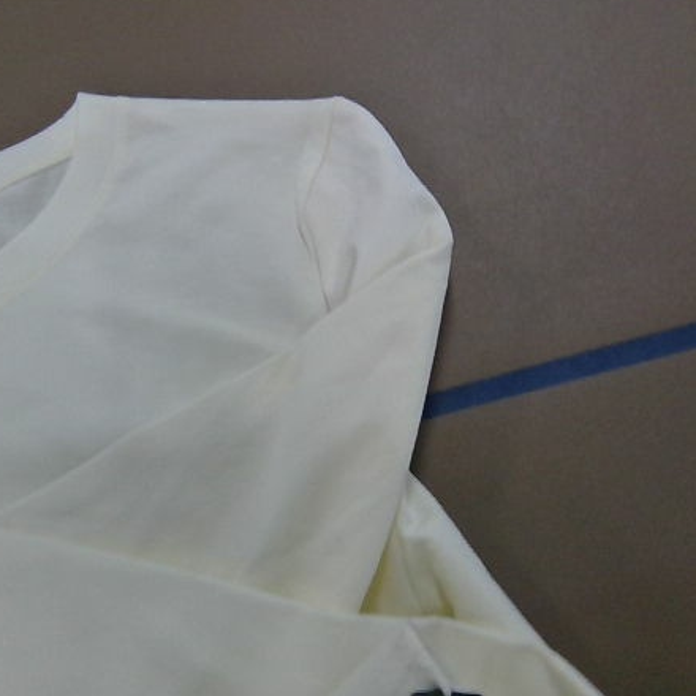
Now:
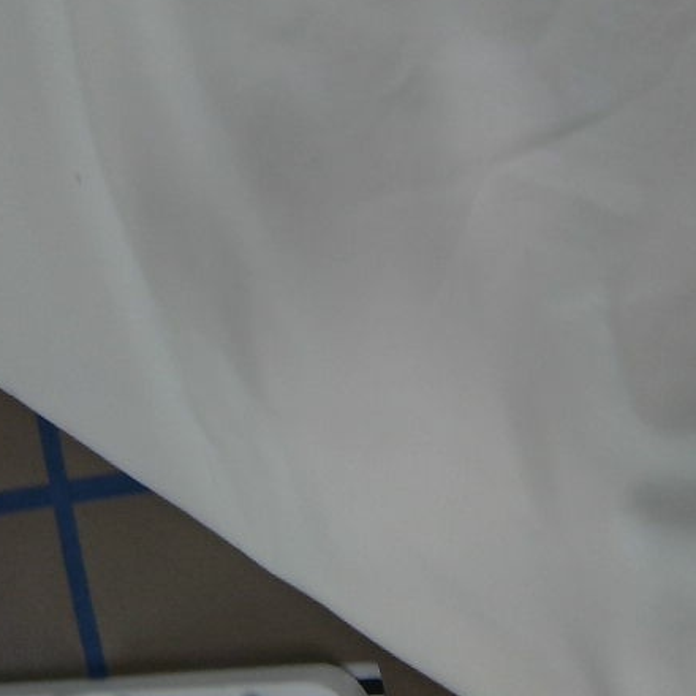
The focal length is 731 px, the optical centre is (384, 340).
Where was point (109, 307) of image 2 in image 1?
out of view
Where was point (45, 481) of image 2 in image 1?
out of view
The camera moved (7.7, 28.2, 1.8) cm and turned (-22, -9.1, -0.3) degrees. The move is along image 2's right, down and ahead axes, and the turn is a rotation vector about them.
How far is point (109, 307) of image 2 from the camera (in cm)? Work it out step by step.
In image 1: out of view, so can't triangulate
Estimated depth: about 29.8 cm
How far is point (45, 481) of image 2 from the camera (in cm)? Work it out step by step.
In image 1: out of view, so can't triangulate
Estimated depth: about 31.8 cm
